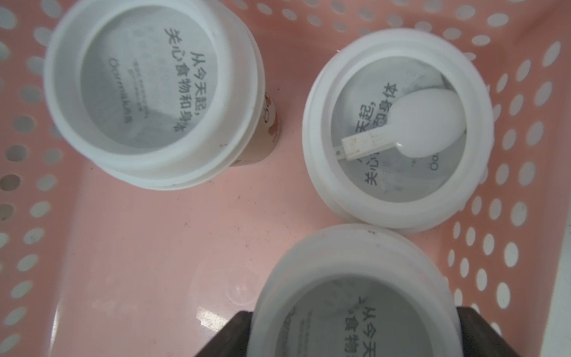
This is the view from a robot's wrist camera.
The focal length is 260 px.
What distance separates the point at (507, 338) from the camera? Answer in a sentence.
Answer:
The depth is 8.4 cm.
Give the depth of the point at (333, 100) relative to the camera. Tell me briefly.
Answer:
9.2 cm.
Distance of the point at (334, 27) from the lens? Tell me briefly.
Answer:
About 14.0 cm from the camera.
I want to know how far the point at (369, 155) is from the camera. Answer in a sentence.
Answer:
The depth is 9.5 cm.
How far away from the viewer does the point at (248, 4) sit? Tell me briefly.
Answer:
Close to 14.6 cm.
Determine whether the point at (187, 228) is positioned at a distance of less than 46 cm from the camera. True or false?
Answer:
True
